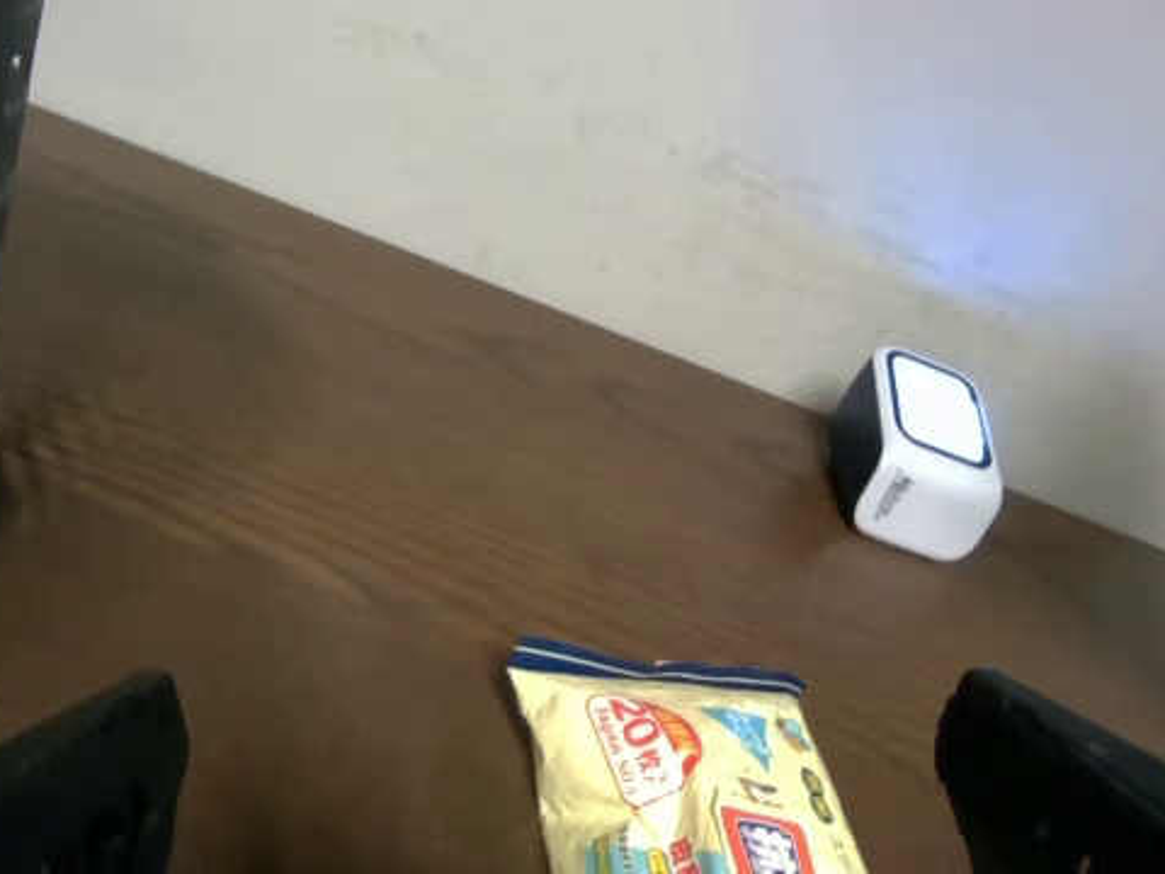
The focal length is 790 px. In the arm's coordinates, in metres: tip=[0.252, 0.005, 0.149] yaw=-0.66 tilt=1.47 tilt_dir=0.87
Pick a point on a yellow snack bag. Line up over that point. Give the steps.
Yellow snack bag: at (683, 787)
Where the gripper would land: below the image
Error right in the image ≈ 0.096 m
Error up in the image ≈ 0.091 m
Image right, in the arm's axes = (cos(yaw), sin(yaw)) = (cos(-0.66), sin(-0.66)) = (0.790, -0.613)
Image up, in the arm's axes = (-sin(yaw), cos(yaw)) = (0.613, 0.790)
Move = error right · image right + error up · image up = 0.096 · (0.790, -0.613) + 0.091 · (0.613, 0.790) = (0.132, 0.013) m
New position = tip + move = (0.252, 0.005) + (0.132, 0.013) = (0.384, 0.018) m
Distance to move = √(0.132² + 0.013²) = 0.133 m
Lined up already (within 0.02 m)? 0.133 ≥ 0.02, so no
